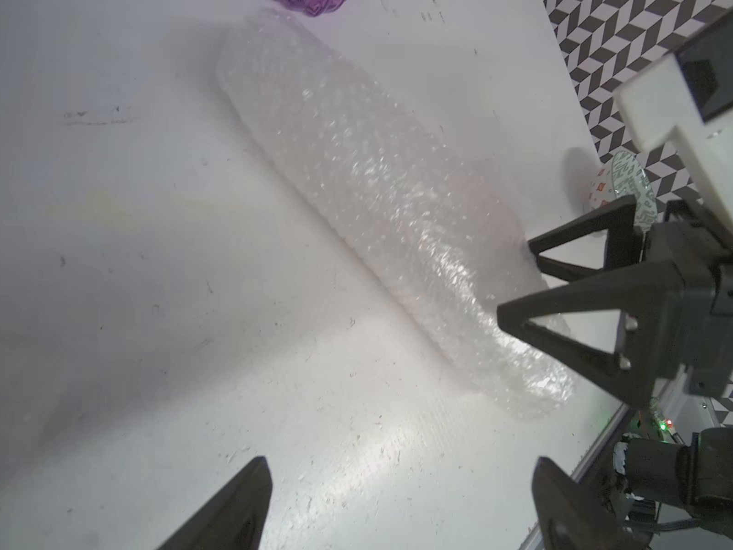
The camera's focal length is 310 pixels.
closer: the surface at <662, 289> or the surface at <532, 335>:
the surface at <662, 289>
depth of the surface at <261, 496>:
86 mm
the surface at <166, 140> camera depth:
206 mm
